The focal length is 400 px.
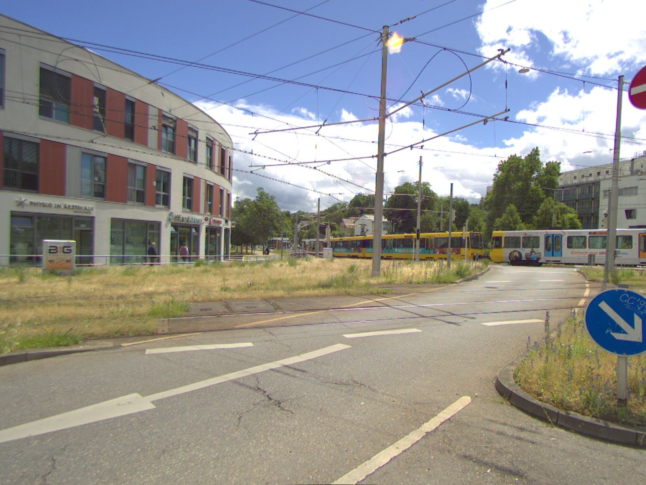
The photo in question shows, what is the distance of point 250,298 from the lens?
1025 cm

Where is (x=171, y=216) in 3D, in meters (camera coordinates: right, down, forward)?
(-11.69, -1.96, 31.29)

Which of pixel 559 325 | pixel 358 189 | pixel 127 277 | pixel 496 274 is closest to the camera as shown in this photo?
pixel 559 325

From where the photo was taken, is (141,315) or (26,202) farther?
(26,202)

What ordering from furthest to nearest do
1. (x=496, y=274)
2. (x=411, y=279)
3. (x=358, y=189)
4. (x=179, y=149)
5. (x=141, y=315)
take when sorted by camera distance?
(x=358, y=189) → (x=179, y=149) → (x=496, y=274) → (x=411, y=279) → (x=141, y=315)

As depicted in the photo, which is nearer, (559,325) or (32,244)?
(559,325)

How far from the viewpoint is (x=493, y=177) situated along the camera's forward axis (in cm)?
7798

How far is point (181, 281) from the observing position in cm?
1416

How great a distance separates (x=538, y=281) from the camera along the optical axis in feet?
53.1

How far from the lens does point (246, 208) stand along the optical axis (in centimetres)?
5443

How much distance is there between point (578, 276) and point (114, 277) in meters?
20.0

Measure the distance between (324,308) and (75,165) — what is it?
853 inches

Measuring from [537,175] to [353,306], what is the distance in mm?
77738

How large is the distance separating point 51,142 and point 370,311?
2259 centimetres

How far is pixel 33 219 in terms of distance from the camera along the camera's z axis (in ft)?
73.3

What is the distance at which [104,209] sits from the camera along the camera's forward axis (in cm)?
2572

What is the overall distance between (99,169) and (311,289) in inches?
783

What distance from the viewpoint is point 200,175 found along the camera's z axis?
116 ft

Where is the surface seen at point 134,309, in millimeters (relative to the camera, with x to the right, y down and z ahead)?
(-3991, 1364, 8559)

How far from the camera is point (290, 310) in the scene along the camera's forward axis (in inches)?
341

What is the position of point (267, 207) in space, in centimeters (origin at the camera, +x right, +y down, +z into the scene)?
(-630, -379, 4544)

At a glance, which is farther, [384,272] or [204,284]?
[384,272]

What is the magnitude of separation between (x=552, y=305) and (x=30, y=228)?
2509 cm
